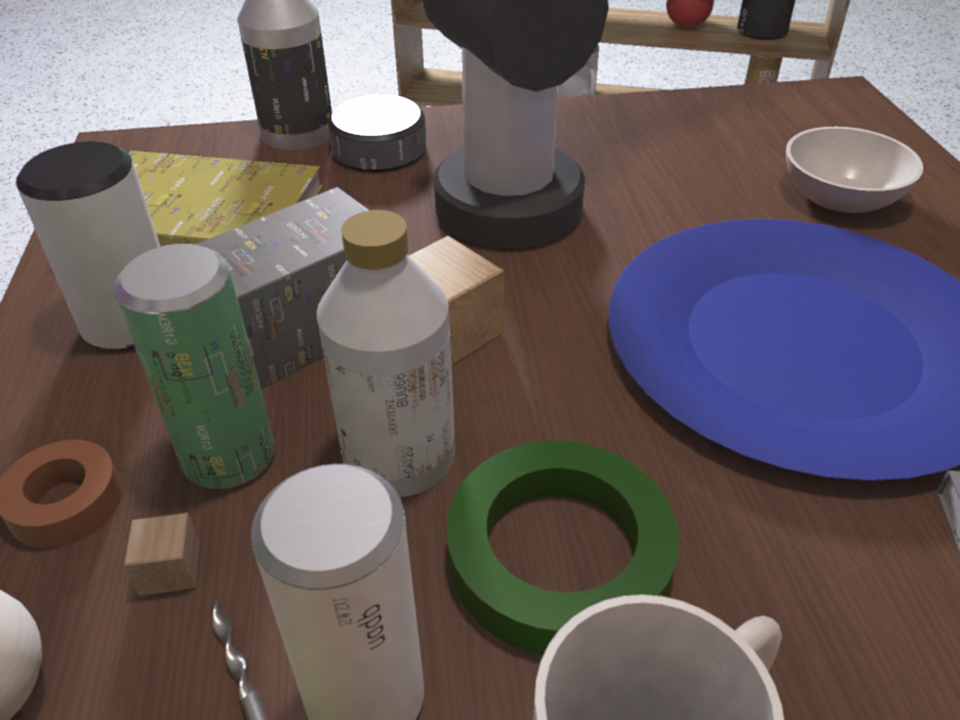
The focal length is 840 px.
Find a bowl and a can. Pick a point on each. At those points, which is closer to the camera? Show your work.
Bowl: pixel (851, 168), depth ≈ 70.8 cm
Can: pixel (342, 592), depth ≈ 27.8 cm
Depths: 27.8 < 70.8
Answer: can
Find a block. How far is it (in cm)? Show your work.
Location: (162, 554)
Edges: (156, 517), (166, 591)
Size in pixels = √((166 − 156)² + (591 − 517)²) = 75 px
True size ≈ 3.7 cm
Distance from the camera = focal length × true size ÷ size in pixels = 840 × 3.7 ÷ 75 = 41.4 cm
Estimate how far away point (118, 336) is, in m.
0.55
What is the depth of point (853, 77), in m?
0.86
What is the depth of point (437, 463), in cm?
46.2
